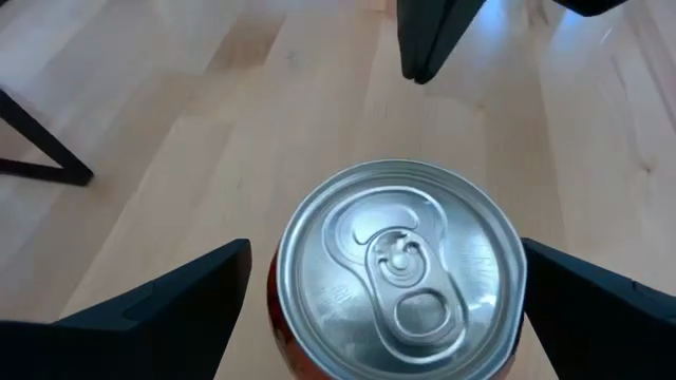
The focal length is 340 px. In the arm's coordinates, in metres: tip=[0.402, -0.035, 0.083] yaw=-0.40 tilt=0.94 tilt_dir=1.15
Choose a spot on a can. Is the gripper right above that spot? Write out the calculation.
Can: pixel (397, 278)
Spot straight below the gripper: (372, 253)
Offset right in the image ≈ 0.003 m
Offset up in the image ≈ -0.016 m
Image right, in the arm's axes = (cos(yaw), sin(yaw)) = (cos(-0.40), sin(-0.40)) = (0.921, -0.389)
Image up, in the arm's axes = (-sin(yaw), cos(yaw)) = (0.389, 0.921)
Move = offset right · image right + offset up · image up = 0.003 · (0.921, -0.389) + (-0.016) · (0.389, 0.921) = (-0.003, -0.016) m
Target = tip + move = (0.402, -0.035) + (-0.003, -0.016) = (0.399, -0.051) m
Distance to move = √((-0.003)² + (-0.016)²) = 0.016 m
Lined up (within 0.02 m)? 0.016 < 0.02, so yes
